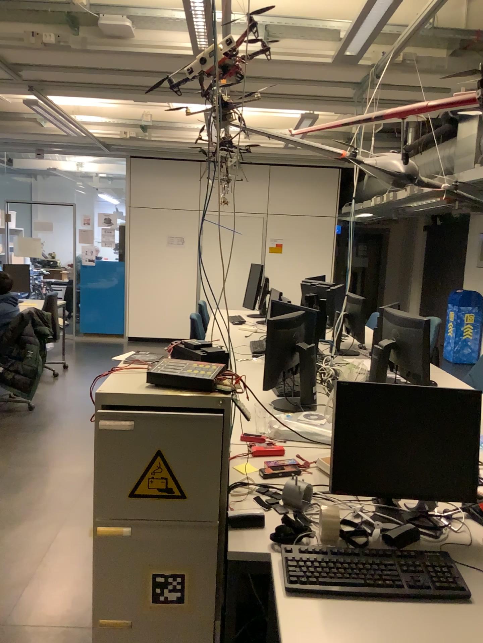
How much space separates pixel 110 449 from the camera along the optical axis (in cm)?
158

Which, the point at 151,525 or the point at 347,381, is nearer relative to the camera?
the point at 151,525

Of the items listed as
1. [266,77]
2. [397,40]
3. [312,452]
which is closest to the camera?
[312,452]

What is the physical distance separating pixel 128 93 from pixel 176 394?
11.2 ft

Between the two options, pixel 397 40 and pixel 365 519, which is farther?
pixel 397 40

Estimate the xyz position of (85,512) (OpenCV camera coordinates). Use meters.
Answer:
(-0.88, 1.13, 3.04)

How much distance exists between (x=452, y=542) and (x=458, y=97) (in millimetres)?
1370

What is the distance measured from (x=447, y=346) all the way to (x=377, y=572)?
293 cm

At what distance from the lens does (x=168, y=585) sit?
1.63m

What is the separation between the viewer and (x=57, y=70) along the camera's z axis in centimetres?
406

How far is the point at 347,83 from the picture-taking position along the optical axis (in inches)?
156

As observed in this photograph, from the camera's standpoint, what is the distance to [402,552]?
1.43 meters

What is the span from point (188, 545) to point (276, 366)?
1.25 metres

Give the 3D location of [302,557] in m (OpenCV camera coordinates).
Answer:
(0.16, 0.63, 1.38)

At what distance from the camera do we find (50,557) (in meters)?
2.59

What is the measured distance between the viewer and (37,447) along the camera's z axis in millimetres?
3928

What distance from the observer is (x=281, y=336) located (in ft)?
8.94

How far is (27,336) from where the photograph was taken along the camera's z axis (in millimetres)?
4691

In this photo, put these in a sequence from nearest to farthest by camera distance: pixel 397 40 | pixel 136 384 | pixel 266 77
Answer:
pixel 136 384 < pixel 397 40 < pixel 266 77

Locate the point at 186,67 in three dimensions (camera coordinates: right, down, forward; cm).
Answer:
(-39, -177, 383)

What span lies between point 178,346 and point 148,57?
2682mm

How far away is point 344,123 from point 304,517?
1348 mm

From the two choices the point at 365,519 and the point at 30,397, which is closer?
the point at 365,519
